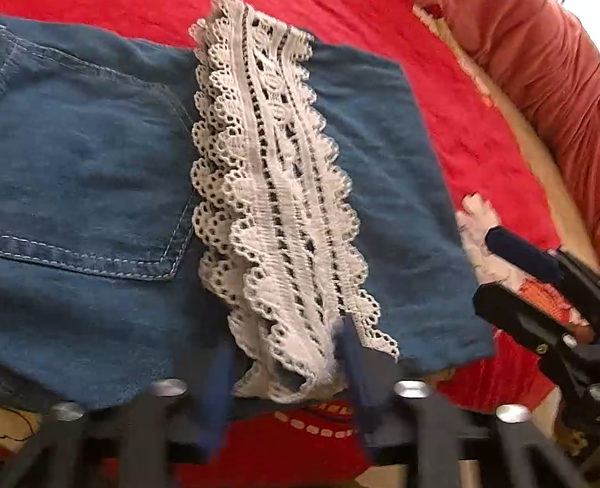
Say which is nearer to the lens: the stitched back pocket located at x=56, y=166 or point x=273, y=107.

the stitched back pocket located at x=56, y=166

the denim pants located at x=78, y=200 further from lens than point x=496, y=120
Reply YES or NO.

NO

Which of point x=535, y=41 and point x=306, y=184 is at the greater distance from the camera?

point x=535, y=41

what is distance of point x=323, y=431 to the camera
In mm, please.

137mm

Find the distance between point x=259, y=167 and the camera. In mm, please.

128mm

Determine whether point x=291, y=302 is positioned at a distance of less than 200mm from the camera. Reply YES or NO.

YES

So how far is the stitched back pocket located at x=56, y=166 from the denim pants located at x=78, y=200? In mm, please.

15mm

